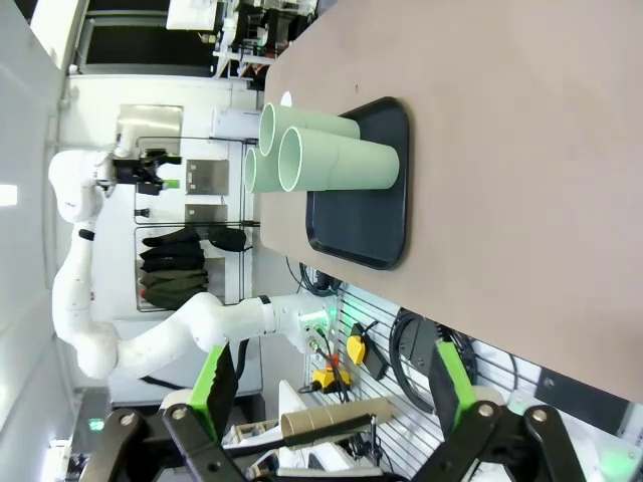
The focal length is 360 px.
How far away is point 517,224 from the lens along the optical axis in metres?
0.338

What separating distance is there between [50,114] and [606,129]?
186.16 inches

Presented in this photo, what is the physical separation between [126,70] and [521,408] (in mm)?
4825

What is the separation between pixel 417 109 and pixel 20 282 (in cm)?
375.3

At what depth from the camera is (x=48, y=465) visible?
225.1 centimetres

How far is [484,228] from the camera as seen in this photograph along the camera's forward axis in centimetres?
37.8

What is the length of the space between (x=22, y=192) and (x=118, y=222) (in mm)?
1294

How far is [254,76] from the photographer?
334.3cm

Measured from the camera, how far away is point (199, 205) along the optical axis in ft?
13.617

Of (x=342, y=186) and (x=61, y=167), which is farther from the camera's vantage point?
(x=61, y=167)

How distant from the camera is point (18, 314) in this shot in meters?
2.513

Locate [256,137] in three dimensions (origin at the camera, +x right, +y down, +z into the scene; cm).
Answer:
(-78.9, -137.4, 417.5)

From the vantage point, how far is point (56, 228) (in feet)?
11.673

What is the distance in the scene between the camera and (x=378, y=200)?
567mm

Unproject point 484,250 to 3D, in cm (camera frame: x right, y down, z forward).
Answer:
(18.1, -0.1, 37.9)

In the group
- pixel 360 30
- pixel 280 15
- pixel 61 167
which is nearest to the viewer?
pixel 360 30

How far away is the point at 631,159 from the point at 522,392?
0.387 m

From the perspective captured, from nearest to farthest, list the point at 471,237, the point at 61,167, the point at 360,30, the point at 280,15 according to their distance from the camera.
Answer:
the point at 471,237 → the point at 360,30 → the point at 61,167 → the point at 280,15

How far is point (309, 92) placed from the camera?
795mm

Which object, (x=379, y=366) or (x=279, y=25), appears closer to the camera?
(x=379, y=366)

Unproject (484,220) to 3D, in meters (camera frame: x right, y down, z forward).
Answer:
(0.181, -0.035, 0.378)

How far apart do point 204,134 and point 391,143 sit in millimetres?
4068

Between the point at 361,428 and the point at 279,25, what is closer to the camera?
the point at 361,428
